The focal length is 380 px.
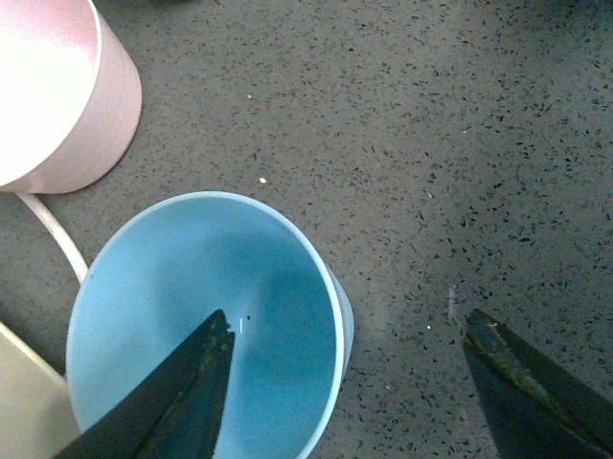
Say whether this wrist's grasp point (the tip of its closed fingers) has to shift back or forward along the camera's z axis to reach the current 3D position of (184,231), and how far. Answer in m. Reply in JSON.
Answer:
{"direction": "forward", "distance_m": 0.023}

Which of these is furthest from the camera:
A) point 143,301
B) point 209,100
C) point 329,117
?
point 209,100

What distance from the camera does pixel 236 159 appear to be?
0.200 metres

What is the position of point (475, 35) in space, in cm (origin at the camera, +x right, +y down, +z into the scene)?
(8.0, -9.4, 17.8)

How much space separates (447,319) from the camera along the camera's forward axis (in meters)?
0.160

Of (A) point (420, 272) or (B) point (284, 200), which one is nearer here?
(A) point (420, 272)

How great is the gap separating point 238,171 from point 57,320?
13.2cm

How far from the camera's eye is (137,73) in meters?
0.218

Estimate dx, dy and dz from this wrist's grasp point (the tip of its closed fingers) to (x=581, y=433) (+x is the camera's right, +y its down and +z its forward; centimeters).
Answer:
(3.7, 1.1, -3.9)

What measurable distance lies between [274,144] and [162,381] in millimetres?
144

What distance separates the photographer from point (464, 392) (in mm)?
154

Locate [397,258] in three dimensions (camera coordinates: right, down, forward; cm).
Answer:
(4.0, 1.0, 17.0)

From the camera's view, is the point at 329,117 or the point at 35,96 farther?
the point at 35,96

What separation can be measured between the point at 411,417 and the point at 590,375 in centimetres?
6.9

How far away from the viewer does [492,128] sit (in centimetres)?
16.8

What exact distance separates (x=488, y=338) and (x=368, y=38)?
163 millimetres

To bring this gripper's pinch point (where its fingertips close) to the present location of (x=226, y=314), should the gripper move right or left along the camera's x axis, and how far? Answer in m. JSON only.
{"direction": "left", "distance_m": 0.028}

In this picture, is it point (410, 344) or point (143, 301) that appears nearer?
point (143, 301)

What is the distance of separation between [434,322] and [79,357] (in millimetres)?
130

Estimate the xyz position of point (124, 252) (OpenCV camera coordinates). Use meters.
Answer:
(-0.056, 0.005, 0.116)

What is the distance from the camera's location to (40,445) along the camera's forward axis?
0.176 metres

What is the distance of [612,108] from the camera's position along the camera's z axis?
0.515 feet

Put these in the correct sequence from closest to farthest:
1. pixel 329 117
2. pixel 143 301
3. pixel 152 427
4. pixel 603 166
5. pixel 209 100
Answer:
pixel 152 427, pixel 143 301, pixel 603 166, pixel 329 117, pixel 209 100

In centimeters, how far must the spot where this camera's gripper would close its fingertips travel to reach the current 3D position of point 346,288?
7.2

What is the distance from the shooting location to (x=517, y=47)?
0.172m

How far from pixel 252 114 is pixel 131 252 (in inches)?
4.40

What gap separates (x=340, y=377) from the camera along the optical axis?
91 millimetres
